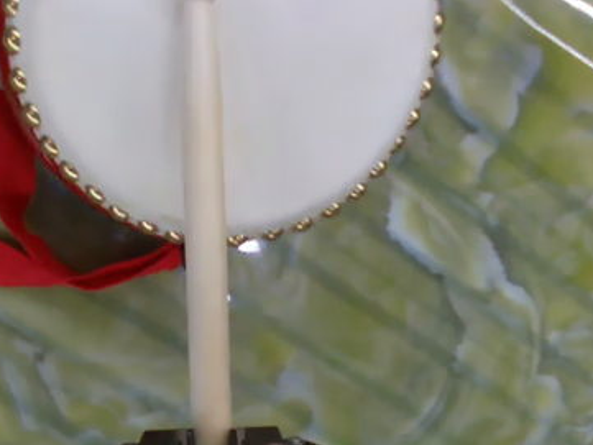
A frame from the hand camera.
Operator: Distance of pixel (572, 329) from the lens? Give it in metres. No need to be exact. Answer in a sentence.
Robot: In camera coordinates, pixel (572, 329) has a depth of 0.49 metres.
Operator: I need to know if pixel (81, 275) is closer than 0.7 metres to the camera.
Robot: Yes
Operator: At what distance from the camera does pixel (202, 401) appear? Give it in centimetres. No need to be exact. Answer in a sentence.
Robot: In camera coordinates, pixel (202, 401) has a depth of 17 centimetres.
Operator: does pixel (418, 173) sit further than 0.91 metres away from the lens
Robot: No
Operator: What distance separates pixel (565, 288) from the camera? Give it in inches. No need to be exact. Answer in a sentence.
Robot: Along the camera's viewing axis, pixel (565, 288) is 19 inches out.
